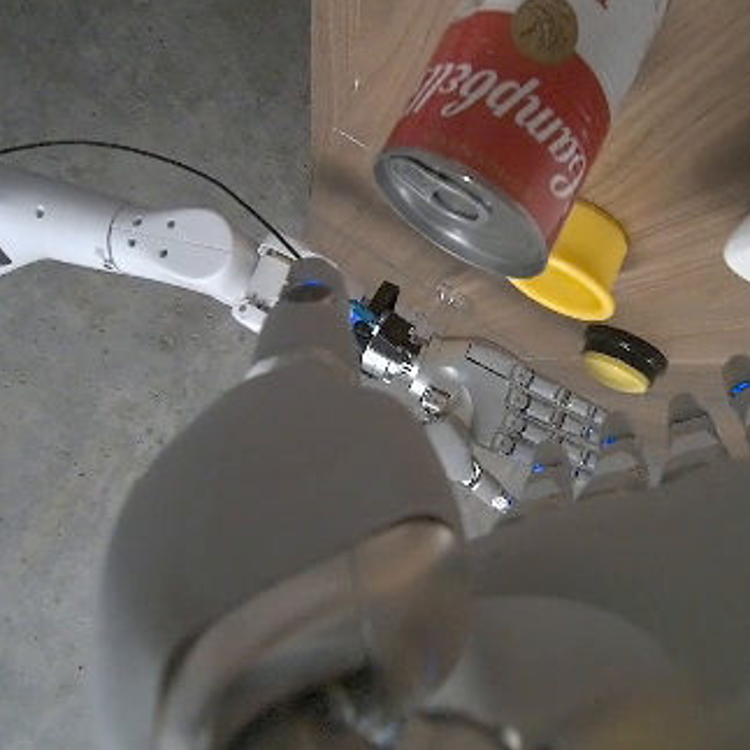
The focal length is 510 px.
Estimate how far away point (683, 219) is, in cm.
29.3
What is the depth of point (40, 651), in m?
0.865
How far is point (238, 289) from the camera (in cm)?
48.1
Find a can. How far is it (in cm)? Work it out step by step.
Pixel: (521, 94)
Opposite edges: (443, 35), (611, 119)
Size in pixels = √((611 − 443)² + (119 − 35)²) = 188 px
True size ≈ 5.8 cm
Distance from the camera = focal length × true size / size in pixels = 510 × 5.8 / 188 = 15.7 cm
